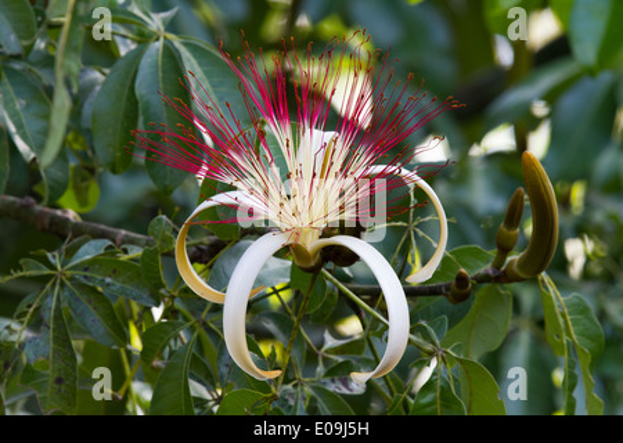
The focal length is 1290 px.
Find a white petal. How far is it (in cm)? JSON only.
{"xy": [242, 296], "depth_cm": 77.0}
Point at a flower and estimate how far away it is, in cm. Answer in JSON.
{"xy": [305, 169], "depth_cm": 87.0}
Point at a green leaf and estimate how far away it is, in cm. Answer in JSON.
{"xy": [155, 110], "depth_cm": 98.0}
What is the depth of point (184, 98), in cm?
99.2
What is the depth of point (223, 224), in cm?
89.6
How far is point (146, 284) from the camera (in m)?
0.951
